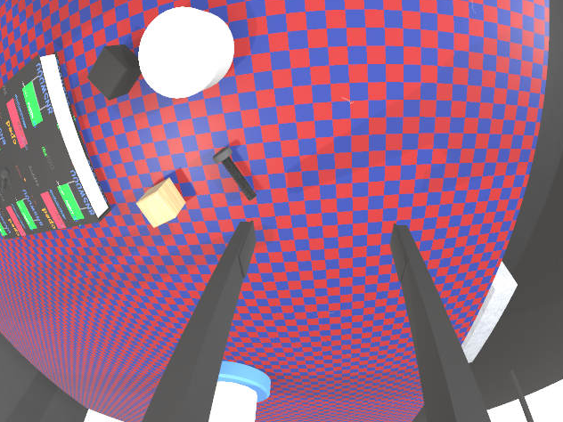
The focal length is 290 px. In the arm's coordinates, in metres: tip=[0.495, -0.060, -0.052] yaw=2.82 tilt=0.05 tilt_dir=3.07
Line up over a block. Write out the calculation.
Block: pixel (161, 203)
Spot straight below the gripper: (321, 197)
Error right in the image ≈ -0.093 m
Error up in the image ≈ 0.009 m (as if seen from straight overhead; perspective puts the point's pixel below the landing spot)
Image right, in the arm's axes = (cos(yaw), sin(yaw)) = (cos(2.82), sin(2.82)) = (-0.949, 0.316)
Image up, in the arm's axes = (-sin(yaw), cos(yaw)) = (-0.316, -0.949)
Move = error right × image right + error up × image up = -0.093 × (-0.949, 0.316) + 0.009 × (-0.316, -0.949) = (0.085, -0.038) m
Target = tip + move = (0.495, -0.060) + (0.085, -0.038) = (0.580, -0.098) m
Distance to move = √(0.085² + (-0.038)²) = 0.093 m
Lined up already (within 0.02 m)? 0.093 ≥ 0.02, so no
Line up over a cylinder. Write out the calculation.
Cylinder: pixel (185, 52)
Spot straight below the gripper: (321, 197)
Error right in the image ≈ -0.062 m
Error up in the image ≈ 0.089 m
Image right, in the arm's axes = (cos(yaw), sin(yaw)) = (cos(2.82), sin(2.82)) = (-0.949, 0.316)
Image up, in the arm's axes = (-sin(yaw), cos(yaw)) = (-0.316, -0.949)
Move = error right × image right + error up × image up = -0.062 × (-0.949, 0.316) + 0.089 × (-0.316, -0.949) = (0.031, -0.104) m
Target = tip + move = (0.495, -0.060) + (0.031, -0.104) = (0.526, -0.164) m
Distance to move = √(0.031² + (-0.104)²) = 0.109 m
Lined up already (within 0.02 m)? 0.109 ≥ 0.02, so no
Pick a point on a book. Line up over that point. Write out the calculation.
Book: pixel (33, 155)
Spot straight below the gripper: (321, 197)
Error right in the image ≈ -0.203 m
Error up in the image ≈ 0.048 m
Image right, in the arm's axes = (cos(yaw), sin(yaw)) = (cos(2.82), sin(2.82)) = (-0.949, 0.316)
Image up, in the arm's axes = (-sin(yaw), cos(yaw)) = (-0.316, -0.949)
Move = error right × image right + error up × image up = -0.203 × (-0.949, 0.316) + 0.048 × (-0.316, -0.949) = (0.177, -0.110) m
Target = tip + move = (0.495, -0.060) + (0.177, -0.110) = (0.672, -0.170) m
Distance to move = √(0.177² + (-0.110)²) = 0.208 m
Lined up already (within 0.02 m)? 0.208 ≥ 0.02, so no
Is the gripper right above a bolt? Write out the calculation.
Bolt: pixel (234, 172)
Spot straight below the gripper: (321, 197)
Error right in the image ≈ -0.048 m
Error up in the image ≈ 0.022 m
Image right, in the arm's axes = (cos(yaw), sin(yaw)) = (cos(2.82), sin(2.82)) = (-0.949, 0.316)
Image up, in the arm's axes = (-sin(yaw), cos(yaw)) = (-0.316, -0.949)
Move = error right × image right + error up × image up = -0.048 × (-0.949, 0.316) + 0.022 × (-0.316, -0.949) = (0.039, -0.036) m
Target = tip + move = (0.495, -0.060) + (0.039, -0.036) = (0.534, -0.096) m
Distance to move = √(0.039² + (-0.036)²) = 0.053 m
Lined up (within 0.02 m)? 0.053 ≥ 0.02, so no
